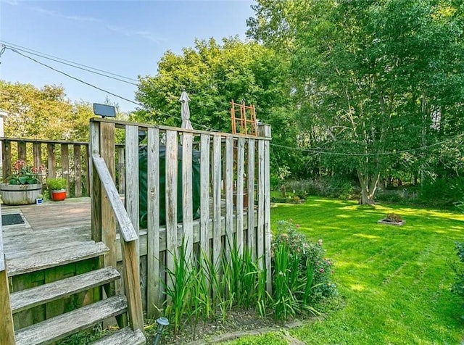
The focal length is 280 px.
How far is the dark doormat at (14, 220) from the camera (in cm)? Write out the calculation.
Edge pixels: (2, 222), (23, 219)
True size ≈ 23.4 cm
Size in the image = √((23 - 2)² + (222 - 219)²) = 21 px
Distance from the camera = focal length × true size / size in the image = 280 × 23.4 / 21 = 312.0 cm
